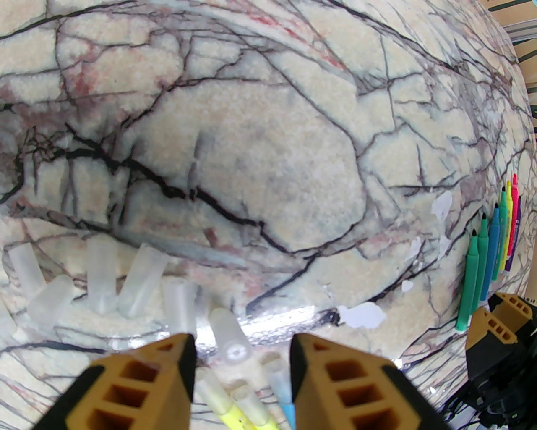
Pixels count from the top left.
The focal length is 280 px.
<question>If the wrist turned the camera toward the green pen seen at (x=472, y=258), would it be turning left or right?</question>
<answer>Right</answer>
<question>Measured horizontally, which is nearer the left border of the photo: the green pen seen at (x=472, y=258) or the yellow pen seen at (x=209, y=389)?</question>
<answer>The yellow pen</answer>
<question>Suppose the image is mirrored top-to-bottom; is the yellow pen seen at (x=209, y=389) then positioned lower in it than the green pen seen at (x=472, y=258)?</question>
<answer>No</answer>
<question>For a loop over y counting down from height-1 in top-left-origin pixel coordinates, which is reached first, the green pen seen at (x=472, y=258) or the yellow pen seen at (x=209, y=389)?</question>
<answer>The yellow pen</answer>
